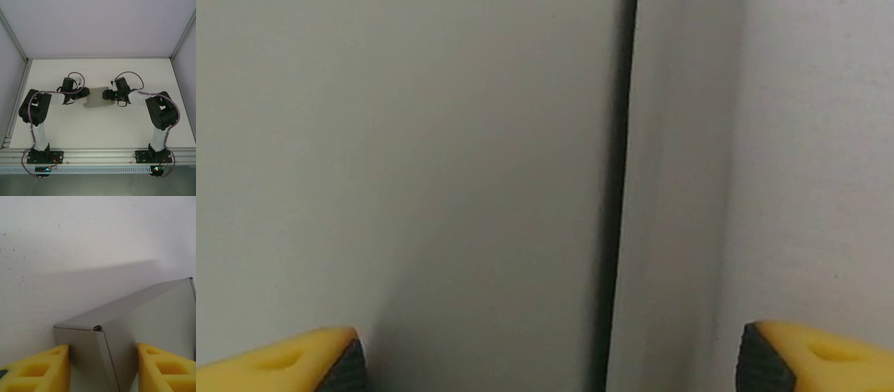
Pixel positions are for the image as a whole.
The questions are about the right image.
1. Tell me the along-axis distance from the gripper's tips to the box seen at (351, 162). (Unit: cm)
1.7 cm
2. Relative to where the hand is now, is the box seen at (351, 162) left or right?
Left
